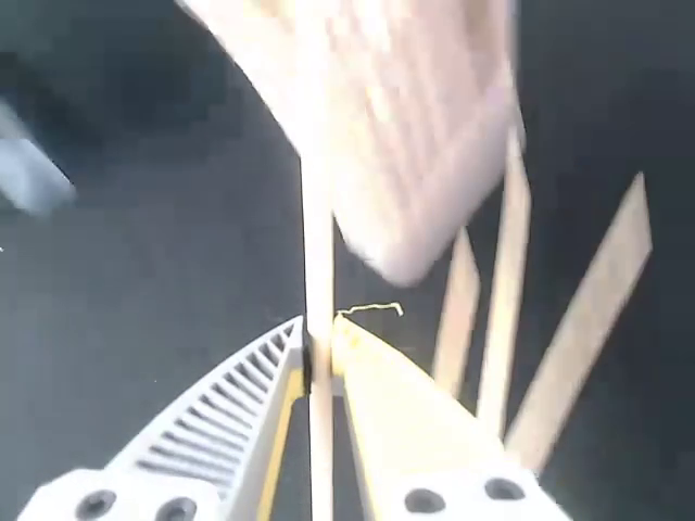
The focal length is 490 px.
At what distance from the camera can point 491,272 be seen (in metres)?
0.310

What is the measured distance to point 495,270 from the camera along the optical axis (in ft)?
1.017

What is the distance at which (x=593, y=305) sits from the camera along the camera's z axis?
0.929ft

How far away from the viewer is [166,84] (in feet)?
1.664

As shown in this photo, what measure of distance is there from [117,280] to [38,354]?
8.7 centimetres

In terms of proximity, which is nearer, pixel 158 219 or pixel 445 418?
pixel 445 418

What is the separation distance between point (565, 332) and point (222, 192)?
0.281m

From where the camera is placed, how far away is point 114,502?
2.81 inches

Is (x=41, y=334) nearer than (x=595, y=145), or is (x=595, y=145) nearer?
(x=595, y=145)

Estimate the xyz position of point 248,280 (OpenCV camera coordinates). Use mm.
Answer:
(-66, 20, 370)

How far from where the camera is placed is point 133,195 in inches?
17.82

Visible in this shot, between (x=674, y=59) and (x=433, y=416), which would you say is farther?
(x=674, y=59)

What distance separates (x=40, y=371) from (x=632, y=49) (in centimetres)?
50.3

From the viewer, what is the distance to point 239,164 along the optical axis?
1.392ft

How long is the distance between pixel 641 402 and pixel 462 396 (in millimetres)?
90

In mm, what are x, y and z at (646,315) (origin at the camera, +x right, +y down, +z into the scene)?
(171, 33, 272)

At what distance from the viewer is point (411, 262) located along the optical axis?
33.0 centimetres

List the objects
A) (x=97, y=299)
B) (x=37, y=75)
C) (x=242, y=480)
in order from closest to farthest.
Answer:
(x=242, y=480)
(x=97, y=299)
(x=37, y=75)

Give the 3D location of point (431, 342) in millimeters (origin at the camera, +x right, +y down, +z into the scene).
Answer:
(59, 54, 304)

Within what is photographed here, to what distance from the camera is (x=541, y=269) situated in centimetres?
30.1

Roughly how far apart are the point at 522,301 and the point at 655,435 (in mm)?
93

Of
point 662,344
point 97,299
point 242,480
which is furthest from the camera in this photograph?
point 97,299

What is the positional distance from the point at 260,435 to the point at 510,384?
22.5 centimetres
